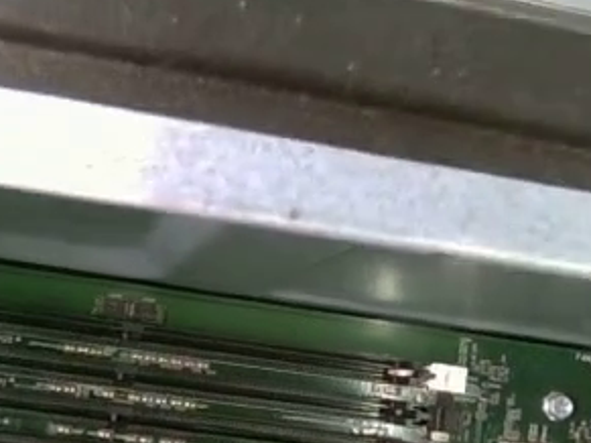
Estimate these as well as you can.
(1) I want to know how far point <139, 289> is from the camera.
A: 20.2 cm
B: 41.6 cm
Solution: A
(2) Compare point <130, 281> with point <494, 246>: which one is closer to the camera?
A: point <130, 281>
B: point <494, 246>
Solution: B
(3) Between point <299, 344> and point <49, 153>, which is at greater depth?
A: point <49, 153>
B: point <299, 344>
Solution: B
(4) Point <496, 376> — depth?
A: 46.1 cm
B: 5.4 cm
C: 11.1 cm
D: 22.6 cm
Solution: D
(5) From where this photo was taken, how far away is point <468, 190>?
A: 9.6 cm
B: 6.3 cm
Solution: B
